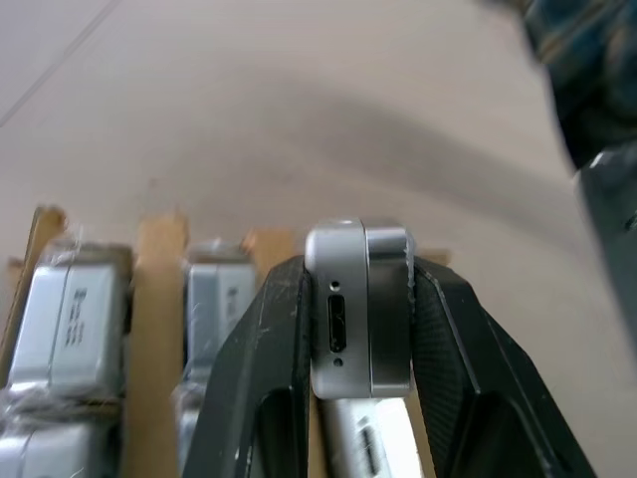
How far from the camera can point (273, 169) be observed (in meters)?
0.230

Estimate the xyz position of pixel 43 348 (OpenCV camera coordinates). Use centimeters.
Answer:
(-7.8, 3.0, 11.0)

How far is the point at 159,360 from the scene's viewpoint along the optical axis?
0.125 meters

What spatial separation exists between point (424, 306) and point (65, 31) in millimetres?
282

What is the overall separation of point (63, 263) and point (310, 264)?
91mm

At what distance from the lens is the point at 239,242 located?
19.5cm

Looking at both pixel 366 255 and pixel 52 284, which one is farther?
pixel 52 284

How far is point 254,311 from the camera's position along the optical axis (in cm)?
7.2

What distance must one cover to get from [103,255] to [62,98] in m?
0.134

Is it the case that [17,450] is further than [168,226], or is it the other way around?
[168,226]

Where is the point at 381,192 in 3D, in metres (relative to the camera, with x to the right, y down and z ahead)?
(0.039, -0.031, 0.244)

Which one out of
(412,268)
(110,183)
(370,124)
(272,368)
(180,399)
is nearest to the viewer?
(272,368)

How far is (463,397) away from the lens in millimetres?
59

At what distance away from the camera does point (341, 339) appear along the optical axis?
8.4cm

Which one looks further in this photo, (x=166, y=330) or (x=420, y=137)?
(x=420, y=137)

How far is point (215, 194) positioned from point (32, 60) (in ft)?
0.447

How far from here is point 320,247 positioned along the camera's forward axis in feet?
0.278

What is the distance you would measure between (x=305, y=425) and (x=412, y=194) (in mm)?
207

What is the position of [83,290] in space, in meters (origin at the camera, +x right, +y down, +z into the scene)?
(-0.074, 0.015, 0.122)

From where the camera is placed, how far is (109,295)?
0.411 ft

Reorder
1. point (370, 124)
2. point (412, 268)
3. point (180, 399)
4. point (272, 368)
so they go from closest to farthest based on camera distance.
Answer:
point (272, 368) → point (412, 268) → point (180, 399) → point (370, 124)

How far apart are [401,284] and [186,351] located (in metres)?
0.079

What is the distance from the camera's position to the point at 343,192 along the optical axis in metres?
0.236
